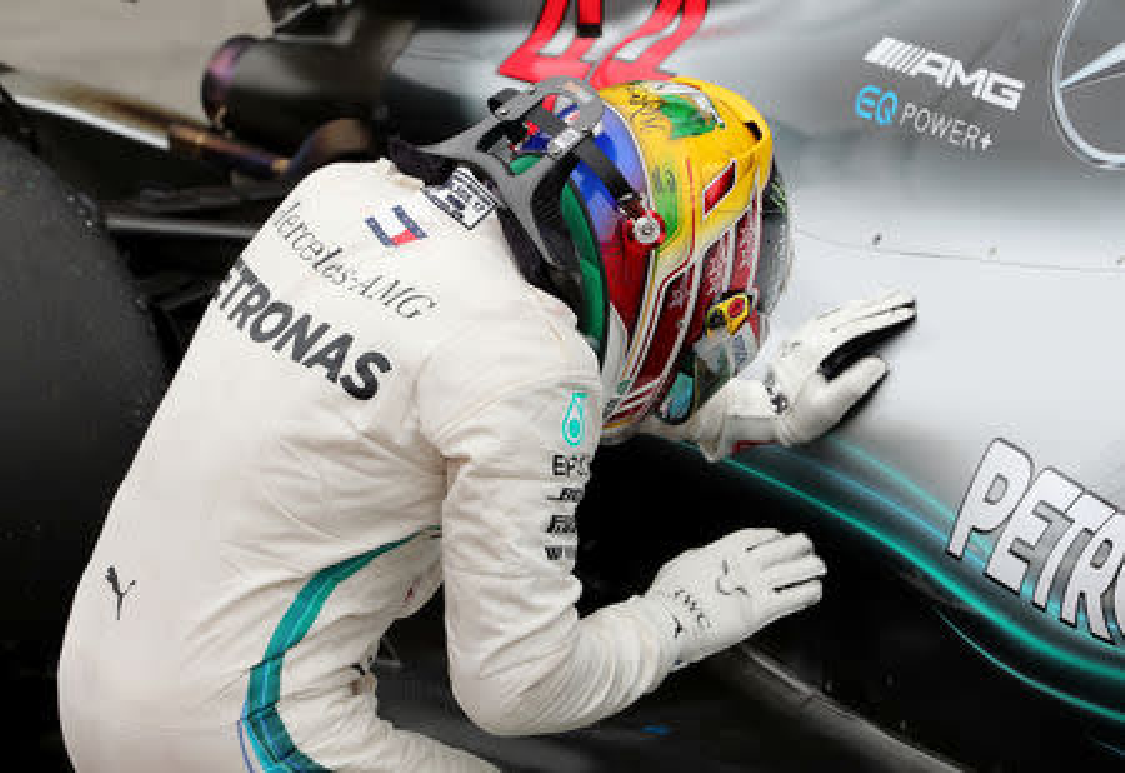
Need the camera-distance difference: the white racing glove located at (798,381) minus the white racing suit located at (351,506).
Answer:
1.1 feet
What's the as-the-crow-flies distance from the white racing suit located at (351,506) to the white racing glove located at (798,381)?
Answer:
1.7 feet
depth of the driver's helmet located at (696,253)
Answer:
5.6 feet
